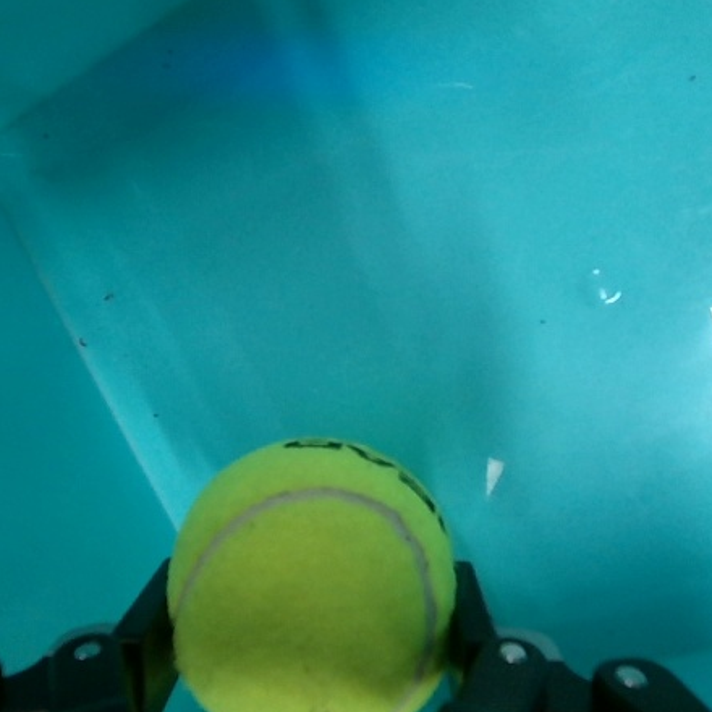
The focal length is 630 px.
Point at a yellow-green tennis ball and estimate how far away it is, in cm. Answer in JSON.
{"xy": [314, 580], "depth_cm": 12.2}
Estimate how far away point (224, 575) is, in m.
0.123
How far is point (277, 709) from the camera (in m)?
0.121
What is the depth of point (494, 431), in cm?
17.7
